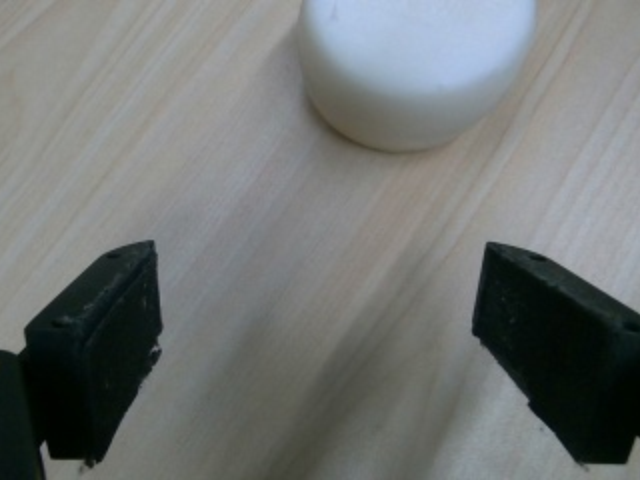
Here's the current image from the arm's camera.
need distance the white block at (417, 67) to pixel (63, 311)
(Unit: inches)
3.9 inches.
